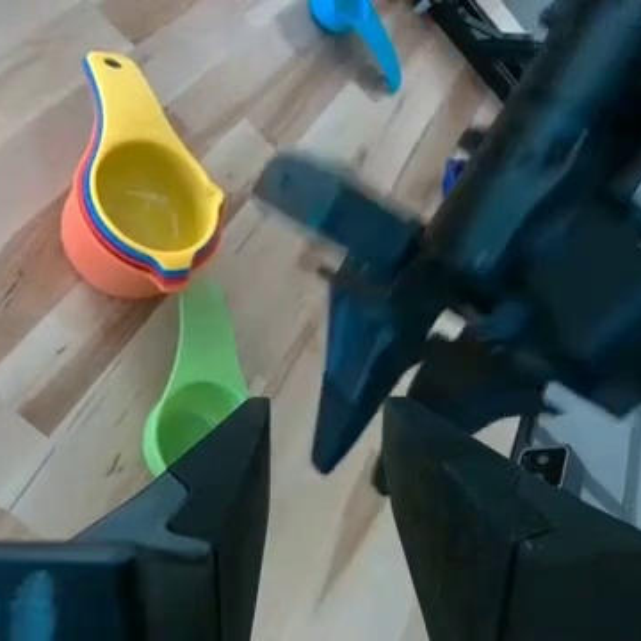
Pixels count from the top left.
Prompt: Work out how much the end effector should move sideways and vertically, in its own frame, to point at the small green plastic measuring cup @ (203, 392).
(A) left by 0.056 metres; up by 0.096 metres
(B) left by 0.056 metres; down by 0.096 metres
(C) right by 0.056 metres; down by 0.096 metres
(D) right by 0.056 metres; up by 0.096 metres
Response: B

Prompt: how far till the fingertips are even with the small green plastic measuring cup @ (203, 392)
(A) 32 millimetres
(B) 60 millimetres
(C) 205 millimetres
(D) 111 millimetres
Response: C

